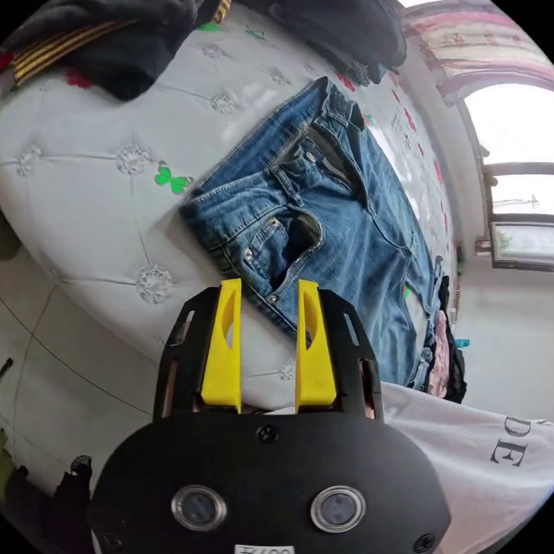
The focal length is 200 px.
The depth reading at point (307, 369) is 2.8 inches.
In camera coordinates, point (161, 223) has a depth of 6.1 inches.
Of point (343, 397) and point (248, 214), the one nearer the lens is point (343, 397).
